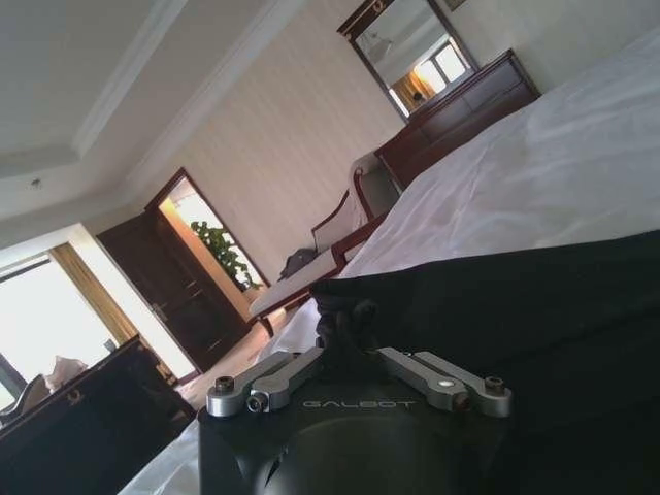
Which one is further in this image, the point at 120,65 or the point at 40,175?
the point at 40,175

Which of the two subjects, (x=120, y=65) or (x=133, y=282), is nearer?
(x=120, y=65)

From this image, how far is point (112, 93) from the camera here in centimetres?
330.7

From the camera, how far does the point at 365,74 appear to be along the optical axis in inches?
134.41

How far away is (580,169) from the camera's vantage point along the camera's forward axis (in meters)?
0.472

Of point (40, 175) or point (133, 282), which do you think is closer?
point (40, 175)

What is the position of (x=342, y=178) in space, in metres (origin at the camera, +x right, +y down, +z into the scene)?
(0.159, -0.678, 3.827)

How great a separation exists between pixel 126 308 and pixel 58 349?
2.487 feet

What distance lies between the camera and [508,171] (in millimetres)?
670

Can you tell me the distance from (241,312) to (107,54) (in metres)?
3.179

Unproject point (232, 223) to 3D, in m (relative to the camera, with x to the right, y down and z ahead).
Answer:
(-1.053, -0.309, 4.562)

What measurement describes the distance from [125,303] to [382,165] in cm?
329.4

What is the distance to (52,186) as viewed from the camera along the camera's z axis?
3922mm

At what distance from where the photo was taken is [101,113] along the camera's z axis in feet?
11.314

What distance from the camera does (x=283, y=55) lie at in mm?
3628

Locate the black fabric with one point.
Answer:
[536, 310]

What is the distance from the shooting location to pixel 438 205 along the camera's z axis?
0.797 m

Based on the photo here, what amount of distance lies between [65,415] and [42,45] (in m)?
2.296
